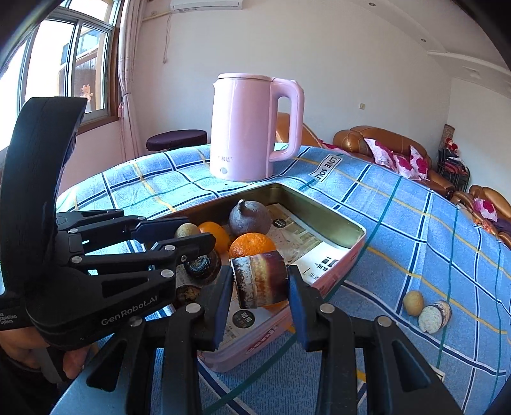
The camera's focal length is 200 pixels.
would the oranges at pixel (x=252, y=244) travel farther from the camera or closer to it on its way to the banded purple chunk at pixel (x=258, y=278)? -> closer
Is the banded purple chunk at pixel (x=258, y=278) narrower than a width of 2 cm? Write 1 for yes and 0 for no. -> 0
